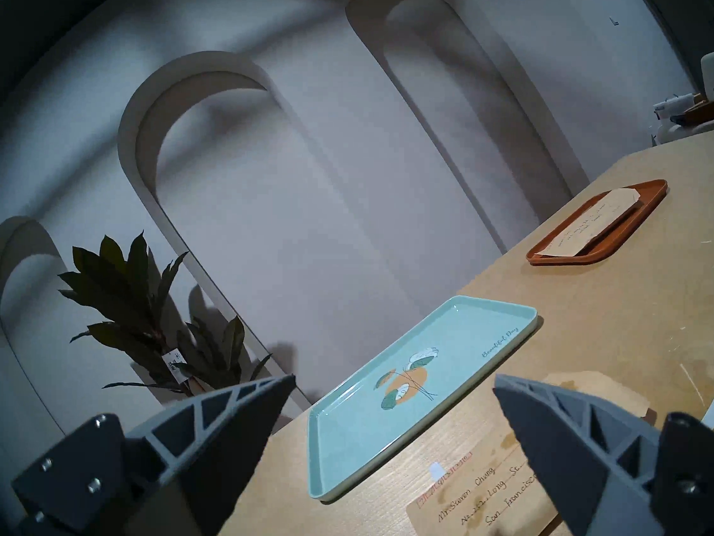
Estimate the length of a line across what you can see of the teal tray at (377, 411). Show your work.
Real span ≈ 34.7 cm
Edge pixels: (308, 466), (513, 303)
Span in pixels = sqrt((513 - 308)^2 + (466 - 303)^2) = 262 px
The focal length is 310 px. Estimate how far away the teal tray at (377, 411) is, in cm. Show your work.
Depth = focal length * real span / span in pixels = 310 * 34.7 / 262 = 41.1 cm
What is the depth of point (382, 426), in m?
0.373
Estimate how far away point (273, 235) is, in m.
1.525
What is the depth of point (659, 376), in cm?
20.5
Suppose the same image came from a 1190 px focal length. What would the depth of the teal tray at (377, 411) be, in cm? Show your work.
Depth = focal length * real span / span in pixels = 1190 * 34.7 / 262 = 157.6 cm
